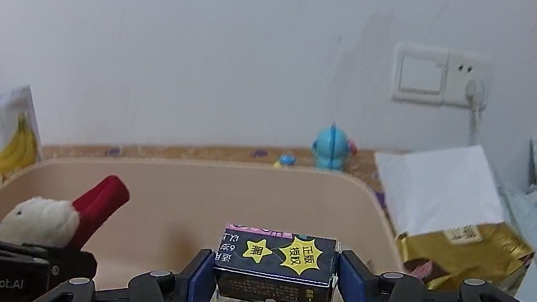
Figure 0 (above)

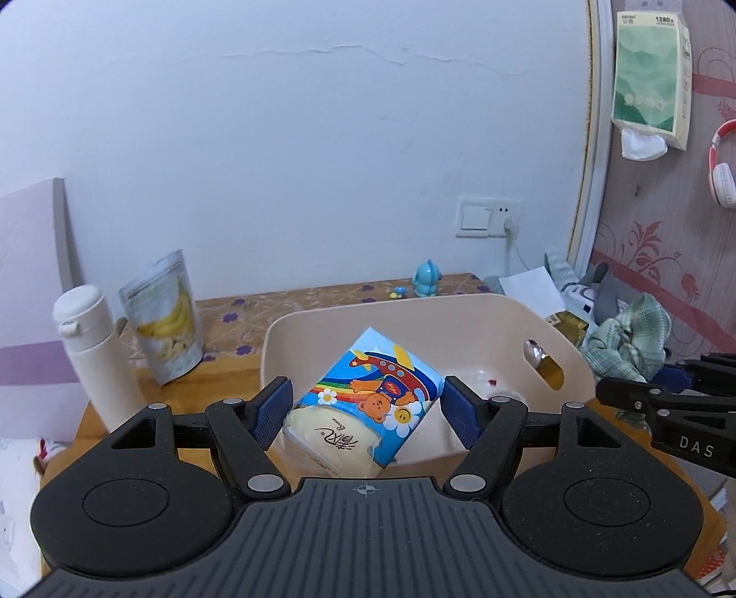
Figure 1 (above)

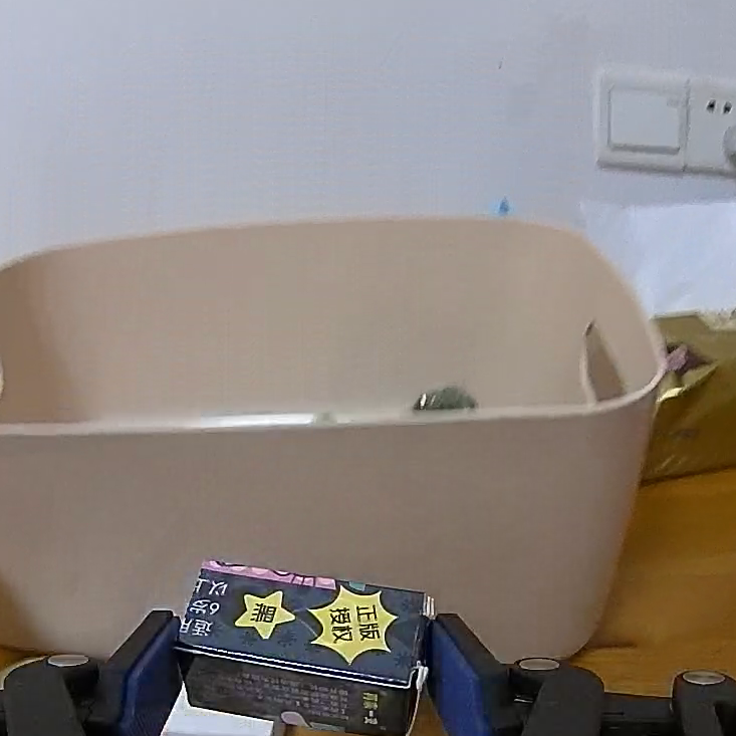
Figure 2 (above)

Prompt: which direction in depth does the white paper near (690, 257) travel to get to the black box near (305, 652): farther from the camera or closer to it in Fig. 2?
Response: closer

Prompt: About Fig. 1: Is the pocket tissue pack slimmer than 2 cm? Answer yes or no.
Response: No

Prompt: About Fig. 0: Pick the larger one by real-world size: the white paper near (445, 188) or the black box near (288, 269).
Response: white paper

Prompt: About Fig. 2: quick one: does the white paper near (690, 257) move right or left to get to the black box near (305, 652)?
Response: left

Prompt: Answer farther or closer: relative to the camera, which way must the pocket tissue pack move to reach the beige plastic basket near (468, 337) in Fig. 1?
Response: farther

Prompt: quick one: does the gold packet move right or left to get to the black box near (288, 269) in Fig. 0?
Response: left

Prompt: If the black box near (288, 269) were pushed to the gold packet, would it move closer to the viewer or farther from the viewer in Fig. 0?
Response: farther

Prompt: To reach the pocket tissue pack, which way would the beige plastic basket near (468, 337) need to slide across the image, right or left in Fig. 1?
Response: left

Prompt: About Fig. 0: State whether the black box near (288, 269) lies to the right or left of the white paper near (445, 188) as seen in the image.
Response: left

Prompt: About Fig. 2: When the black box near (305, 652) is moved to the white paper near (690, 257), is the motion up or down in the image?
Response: up

